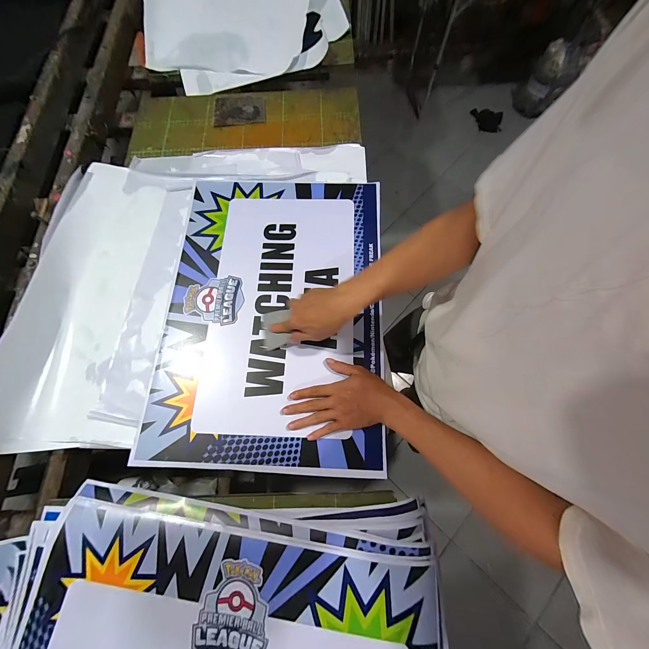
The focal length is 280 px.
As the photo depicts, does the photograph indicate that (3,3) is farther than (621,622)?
Yes

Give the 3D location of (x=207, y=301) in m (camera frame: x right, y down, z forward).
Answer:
(-0.240, -0.046, 0.567)

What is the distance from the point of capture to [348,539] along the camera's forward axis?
42.7cm

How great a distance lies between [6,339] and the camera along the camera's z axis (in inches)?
19.21

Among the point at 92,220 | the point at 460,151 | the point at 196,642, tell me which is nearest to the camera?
the point at 196,642

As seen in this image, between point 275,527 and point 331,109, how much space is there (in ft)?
2.971

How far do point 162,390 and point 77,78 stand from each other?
89.5 cm

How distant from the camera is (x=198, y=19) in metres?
0.927

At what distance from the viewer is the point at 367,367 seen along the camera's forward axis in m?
0.513

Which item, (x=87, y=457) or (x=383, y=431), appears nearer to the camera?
(x=383, y=431)

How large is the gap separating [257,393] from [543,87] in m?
2.280

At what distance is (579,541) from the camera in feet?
0.859

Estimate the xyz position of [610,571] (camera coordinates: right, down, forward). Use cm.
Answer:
(24.1, 20.8, 23.4)

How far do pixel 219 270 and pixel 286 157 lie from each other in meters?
0.337

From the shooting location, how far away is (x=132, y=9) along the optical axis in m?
0.824

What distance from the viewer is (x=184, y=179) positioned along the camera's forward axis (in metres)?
0.664

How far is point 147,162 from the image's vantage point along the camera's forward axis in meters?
0.686

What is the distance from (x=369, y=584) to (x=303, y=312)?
40.9 cm

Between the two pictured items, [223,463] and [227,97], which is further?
[227,97]

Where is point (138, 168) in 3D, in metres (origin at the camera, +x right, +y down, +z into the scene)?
(-0.454, -0.381, 0.679)

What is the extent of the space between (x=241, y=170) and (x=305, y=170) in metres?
0.154

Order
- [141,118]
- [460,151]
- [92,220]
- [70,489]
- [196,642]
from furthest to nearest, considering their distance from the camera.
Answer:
[460,151] → [141,118] → [92,220] → [70,489] → [196,642]

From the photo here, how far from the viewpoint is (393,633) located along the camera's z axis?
0.384 meters
